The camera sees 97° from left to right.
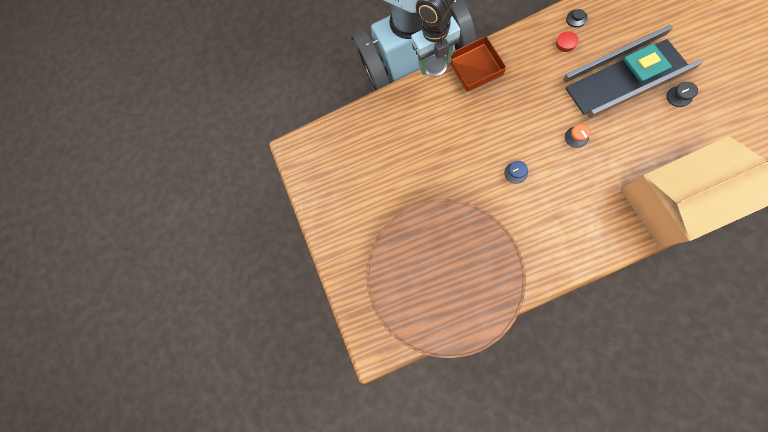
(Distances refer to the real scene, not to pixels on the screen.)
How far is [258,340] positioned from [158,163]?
1231 millimetres

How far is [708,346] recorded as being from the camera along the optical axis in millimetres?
1461

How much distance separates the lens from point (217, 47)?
2194mm

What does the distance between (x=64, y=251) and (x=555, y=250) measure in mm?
2591

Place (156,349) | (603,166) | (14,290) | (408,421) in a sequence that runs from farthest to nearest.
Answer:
(14,290)
(156,349)
(408,421)
(603,166)

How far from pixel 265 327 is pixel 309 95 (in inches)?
51.73

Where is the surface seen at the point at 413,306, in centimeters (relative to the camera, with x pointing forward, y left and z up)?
(79.3, -6.8, -20.9)

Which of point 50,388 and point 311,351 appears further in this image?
point 50,388

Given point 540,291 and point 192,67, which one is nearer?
point 540,291

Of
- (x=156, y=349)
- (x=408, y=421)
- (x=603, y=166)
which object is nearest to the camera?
(x=603, y=166)

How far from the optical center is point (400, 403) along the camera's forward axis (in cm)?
158.4

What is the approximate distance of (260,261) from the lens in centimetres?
183.5

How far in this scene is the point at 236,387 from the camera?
67.22 inches

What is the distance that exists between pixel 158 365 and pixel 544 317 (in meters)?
1.948

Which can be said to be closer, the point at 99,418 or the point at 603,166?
the point at 603,166

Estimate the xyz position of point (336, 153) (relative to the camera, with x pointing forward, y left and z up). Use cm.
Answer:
(108.1, 14.9, 19.7)

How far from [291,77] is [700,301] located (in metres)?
2.350

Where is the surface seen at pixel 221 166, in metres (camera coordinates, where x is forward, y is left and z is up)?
(1.997, 0.945, 0.288)

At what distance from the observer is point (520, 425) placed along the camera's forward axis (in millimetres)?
1496

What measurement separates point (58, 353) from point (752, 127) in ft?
10.174

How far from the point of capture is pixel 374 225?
1.012 metres

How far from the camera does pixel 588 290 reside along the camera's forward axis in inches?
62.00

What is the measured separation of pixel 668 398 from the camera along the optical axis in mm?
1441
